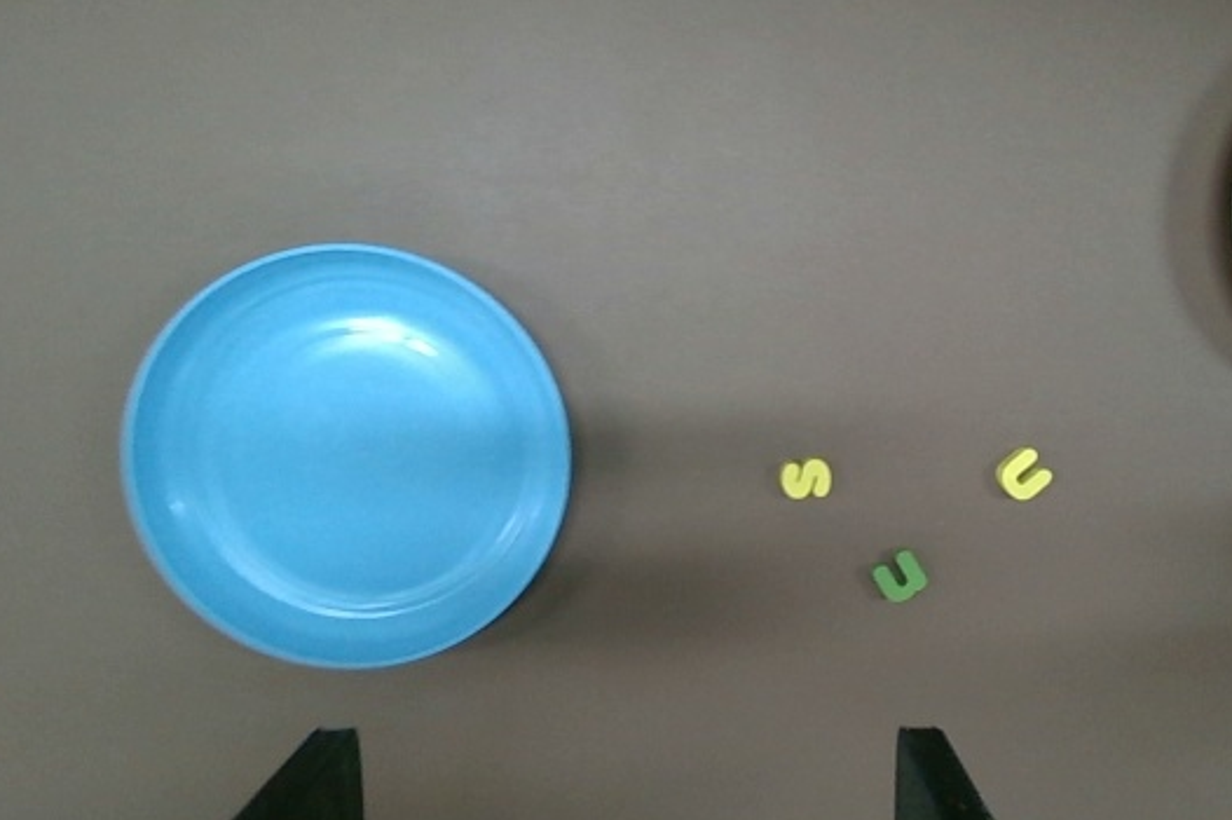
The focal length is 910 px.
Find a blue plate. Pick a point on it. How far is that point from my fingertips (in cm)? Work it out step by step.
Where the fingertips would meet: pixel (631, 747), depth ≈ 16.4 cm
Blue plate: pixel (345, 453), depth ≈ 43.1 cm
Ahead = object depth - fingertip depth = 43.1 - 16.4 = 26.7 cm
Right of the fingertips ≈ -15.3 cm
Down from the fingertips ≈ -3.9 cm
Straight-line distance = √(ahead² + right² + down²) = √(26.7² + (-15.3)² + (-3.9)²) = 31.0 cm
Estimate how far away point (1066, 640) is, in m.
0.496
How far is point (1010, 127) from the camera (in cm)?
45.7
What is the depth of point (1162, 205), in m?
0.472
